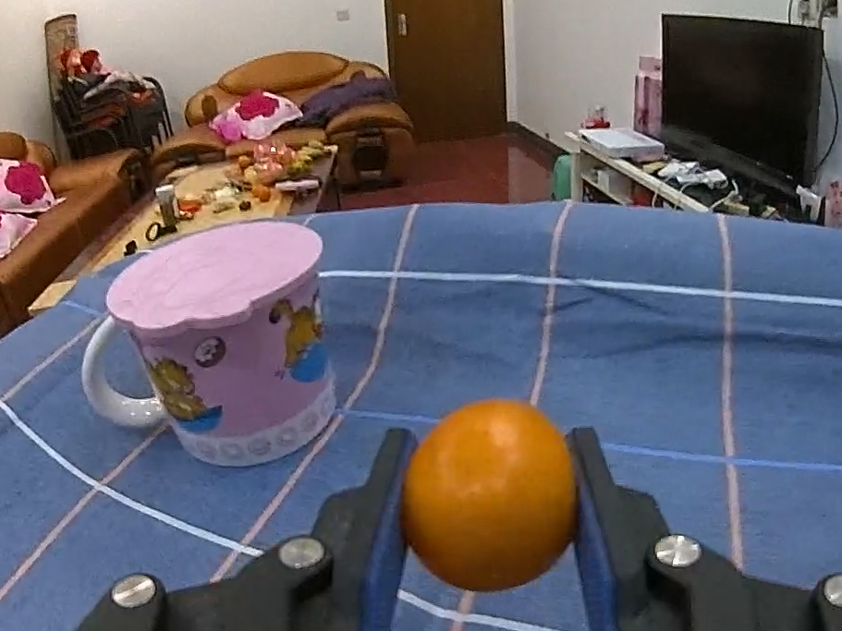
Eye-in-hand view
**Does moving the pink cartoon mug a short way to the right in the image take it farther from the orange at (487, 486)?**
no

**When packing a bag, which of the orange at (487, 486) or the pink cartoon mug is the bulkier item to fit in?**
the pink cartoon mug

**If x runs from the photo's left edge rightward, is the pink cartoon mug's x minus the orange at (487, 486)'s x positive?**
no

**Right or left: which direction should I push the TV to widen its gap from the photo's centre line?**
right

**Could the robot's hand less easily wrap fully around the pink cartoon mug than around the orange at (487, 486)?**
yes

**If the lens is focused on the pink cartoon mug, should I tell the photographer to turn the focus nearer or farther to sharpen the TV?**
farther

